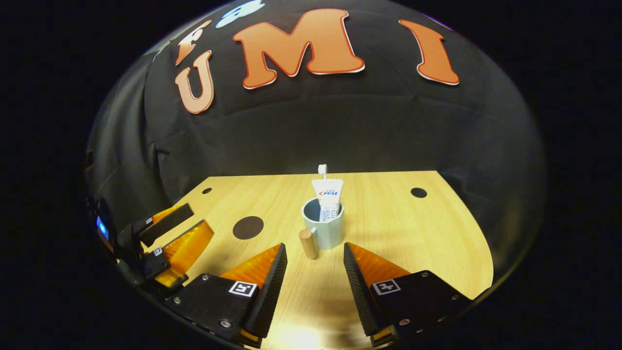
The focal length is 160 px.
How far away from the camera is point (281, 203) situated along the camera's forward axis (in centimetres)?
43.5

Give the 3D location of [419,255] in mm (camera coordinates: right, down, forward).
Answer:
(206, 166, 211)

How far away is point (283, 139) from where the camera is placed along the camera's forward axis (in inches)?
18.83

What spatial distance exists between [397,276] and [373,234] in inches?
9.23

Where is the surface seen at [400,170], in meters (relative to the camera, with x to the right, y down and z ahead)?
(0.300, -0.032, 0.469)

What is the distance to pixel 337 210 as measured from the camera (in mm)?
248

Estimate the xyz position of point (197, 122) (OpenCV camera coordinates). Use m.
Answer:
(-0.477, -0.266, 0.478)

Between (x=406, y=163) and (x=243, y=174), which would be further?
(x=243, y=174)

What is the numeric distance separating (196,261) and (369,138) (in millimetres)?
608

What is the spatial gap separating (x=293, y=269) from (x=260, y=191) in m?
0.334

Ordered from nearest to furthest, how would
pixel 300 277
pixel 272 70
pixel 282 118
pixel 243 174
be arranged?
pixel 300 277 → pixel 272 70 → pixel 282 118 → pixel 243 174

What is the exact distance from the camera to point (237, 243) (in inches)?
12.40

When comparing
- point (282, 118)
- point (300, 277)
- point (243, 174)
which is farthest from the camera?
point (243, 174)

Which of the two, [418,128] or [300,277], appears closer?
[300,277]

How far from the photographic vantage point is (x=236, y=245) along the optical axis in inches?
12.19

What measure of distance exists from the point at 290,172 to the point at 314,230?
358 mm

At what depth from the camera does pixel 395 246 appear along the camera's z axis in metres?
0.248

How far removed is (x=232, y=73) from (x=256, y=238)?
21.58 inches

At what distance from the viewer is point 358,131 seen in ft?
1.342

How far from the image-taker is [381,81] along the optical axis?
291 millimetres

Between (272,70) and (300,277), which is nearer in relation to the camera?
(300,277)

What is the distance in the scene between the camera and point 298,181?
0.528 metres

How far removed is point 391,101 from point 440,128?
183 mm
